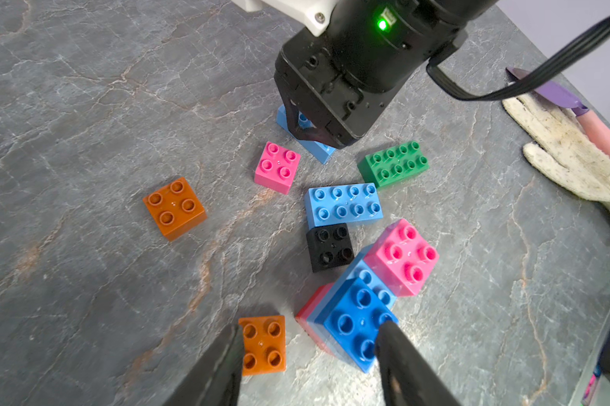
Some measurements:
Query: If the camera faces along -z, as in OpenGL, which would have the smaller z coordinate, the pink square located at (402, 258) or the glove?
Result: the glove
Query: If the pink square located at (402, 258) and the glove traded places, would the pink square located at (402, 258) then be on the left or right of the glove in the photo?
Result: right
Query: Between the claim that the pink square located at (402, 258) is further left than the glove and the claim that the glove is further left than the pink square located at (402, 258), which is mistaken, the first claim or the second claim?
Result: the second claim
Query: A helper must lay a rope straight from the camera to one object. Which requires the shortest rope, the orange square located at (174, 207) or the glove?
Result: the orange square
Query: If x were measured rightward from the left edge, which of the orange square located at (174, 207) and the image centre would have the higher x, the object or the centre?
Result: the centre
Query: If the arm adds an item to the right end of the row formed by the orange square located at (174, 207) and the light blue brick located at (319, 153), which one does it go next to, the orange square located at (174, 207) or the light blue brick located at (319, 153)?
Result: the light blue brick
